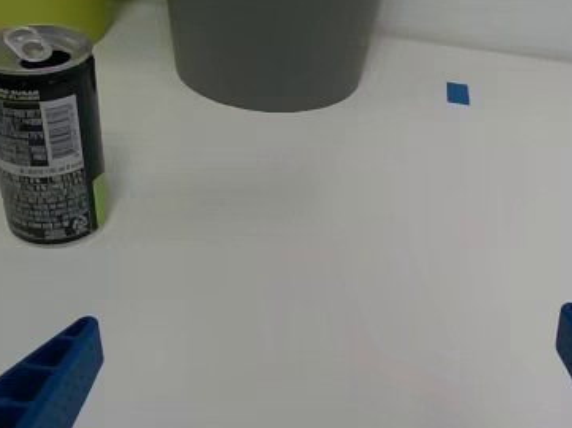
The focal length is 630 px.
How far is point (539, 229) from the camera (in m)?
0.39
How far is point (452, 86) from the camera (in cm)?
54.2
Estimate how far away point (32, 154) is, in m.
0.29
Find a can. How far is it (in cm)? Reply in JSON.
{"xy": [38, 133], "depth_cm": 28.4}
